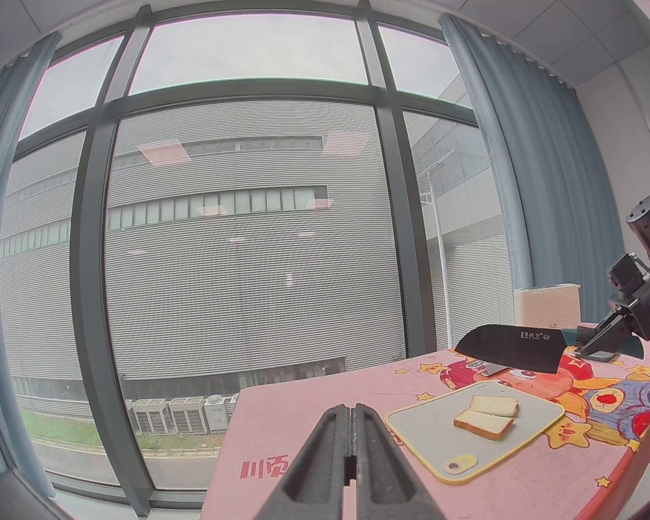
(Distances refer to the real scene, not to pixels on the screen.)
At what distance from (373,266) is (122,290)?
3.804ft

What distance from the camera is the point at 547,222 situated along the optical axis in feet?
3.196

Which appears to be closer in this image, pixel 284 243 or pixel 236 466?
pixel 236 466

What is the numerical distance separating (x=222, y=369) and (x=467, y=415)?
0.974m

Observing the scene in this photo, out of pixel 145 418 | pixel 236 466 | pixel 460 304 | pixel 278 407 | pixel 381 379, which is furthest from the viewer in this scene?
pixel 460 304

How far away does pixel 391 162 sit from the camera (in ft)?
3.819

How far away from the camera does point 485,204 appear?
1.298 m

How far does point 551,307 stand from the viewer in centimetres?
61.1

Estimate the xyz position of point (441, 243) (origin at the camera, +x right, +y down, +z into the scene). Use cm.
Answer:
(60.9, -9.7, 120.6)

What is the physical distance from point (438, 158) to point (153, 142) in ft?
4.921

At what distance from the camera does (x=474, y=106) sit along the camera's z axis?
1.213m

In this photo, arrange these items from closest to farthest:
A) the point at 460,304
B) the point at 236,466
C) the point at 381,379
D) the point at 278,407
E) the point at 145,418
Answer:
the point at 236,466 → the point at 278,407 → the point at 381,379 → the point at 145,418 → the point at 460,304

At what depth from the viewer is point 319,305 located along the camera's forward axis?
1.070 m

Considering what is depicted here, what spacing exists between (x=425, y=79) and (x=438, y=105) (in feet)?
0.746

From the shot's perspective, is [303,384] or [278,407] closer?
[278,407]

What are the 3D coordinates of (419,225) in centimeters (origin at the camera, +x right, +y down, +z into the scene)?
(41.4, -15.7, 103.6)

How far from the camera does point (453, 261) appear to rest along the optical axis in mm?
1210

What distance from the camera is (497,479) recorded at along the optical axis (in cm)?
16.7

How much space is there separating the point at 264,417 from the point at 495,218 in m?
1.561

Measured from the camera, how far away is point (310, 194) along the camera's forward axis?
1.123 meters

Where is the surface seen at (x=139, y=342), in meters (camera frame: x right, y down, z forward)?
(-0.833, 0.345, 0.905)

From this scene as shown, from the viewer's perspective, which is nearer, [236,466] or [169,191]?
[236,466]

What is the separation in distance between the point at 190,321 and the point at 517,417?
112.3 cm
